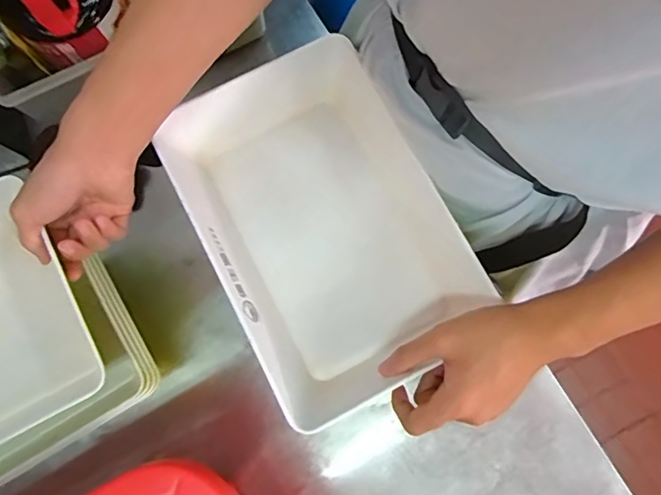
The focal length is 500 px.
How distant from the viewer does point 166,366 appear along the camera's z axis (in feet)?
1.767

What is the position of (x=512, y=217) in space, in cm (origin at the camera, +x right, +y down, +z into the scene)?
(14.3, -2.3, 39.2)

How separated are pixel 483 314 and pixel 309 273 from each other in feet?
0.556

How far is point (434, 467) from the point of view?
520mm

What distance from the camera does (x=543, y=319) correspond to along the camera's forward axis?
35.6 cm

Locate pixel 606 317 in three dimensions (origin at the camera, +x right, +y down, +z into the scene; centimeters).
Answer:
(18.7, 4.7, 33.7)

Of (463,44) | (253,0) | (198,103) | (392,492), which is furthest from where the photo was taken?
(392,492)

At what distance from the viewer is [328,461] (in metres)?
0.526

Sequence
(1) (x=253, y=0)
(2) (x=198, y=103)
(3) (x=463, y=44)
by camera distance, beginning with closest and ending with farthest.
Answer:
(3) (x=463, y=44)
(1) (x=253, y=0)
(2) (x=198, y=103)

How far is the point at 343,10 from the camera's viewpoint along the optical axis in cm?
62.1

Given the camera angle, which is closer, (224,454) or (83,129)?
(83,129)

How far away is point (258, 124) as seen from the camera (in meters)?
0.490

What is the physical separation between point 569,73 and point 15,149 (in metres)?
0.567

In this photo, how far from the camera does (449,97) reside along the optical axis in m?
0.342

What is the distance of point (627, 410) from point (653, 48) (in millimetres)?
1282

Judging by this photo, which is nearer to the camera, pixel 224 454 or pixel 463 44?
pixel 463 44

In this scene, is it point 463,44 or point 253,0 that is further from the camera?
point 253,0

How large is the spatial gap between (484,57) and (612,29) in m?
0.083

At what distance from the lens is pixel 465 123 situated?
346mm

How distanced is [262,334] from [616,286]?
266mm

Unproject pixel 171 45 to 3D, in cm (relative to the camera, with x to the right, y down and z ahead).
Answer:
(-11.1, -14.0, 34.6)

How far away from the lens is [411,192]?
0.474 meters

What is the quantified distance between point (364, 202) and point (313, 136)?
0.084 m
